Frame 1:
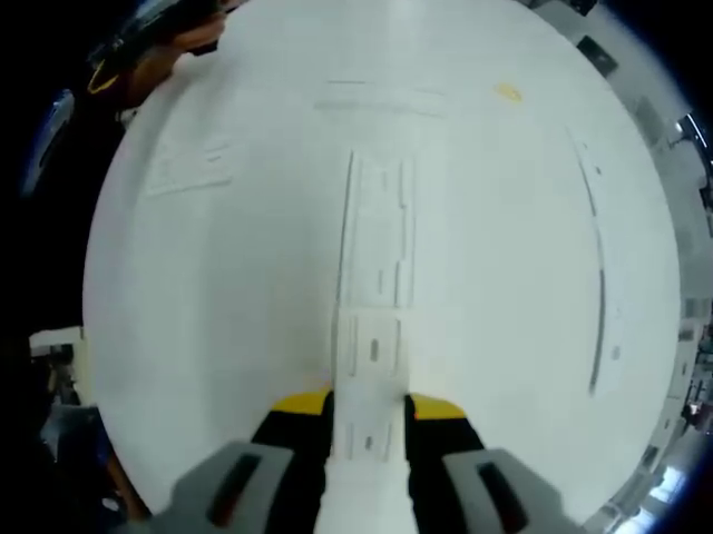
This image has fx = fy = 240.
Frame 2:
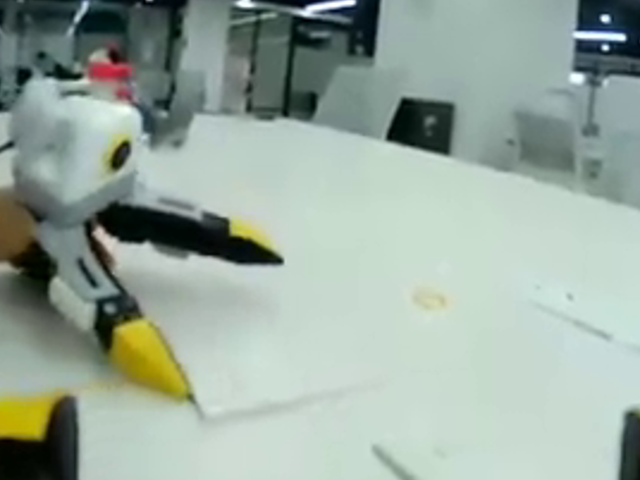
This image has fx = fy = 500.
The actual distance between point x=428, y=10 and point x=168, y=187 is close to 266.0 cm.
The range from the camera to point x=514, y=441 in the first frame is 12.1 cm.
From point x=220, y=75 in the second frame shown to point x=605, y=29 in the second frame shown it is 420.5 cm.
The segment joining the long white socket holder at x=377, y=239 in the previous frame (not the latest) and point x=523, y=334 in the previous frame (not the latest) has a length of 11.2 cm.
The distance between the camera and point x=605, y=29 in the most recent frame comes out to 430.1 cm.
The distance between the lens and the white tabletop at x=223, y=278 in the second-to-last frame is 12.6 cm.
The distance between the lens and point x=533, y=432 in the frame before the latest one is 12.1 cm.
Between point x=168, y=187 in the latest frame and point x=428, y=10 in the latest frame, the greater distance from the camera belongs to point x=428, y=10 in the latest frame.
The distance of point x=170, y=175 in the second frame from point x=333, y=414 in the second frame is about 56.8 cm.
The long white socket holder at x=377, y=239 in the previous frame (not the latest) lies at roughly 12.7 cm from the camera.
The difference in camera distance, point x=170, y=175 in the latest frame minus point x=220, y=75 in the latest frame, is -448.1 cm.
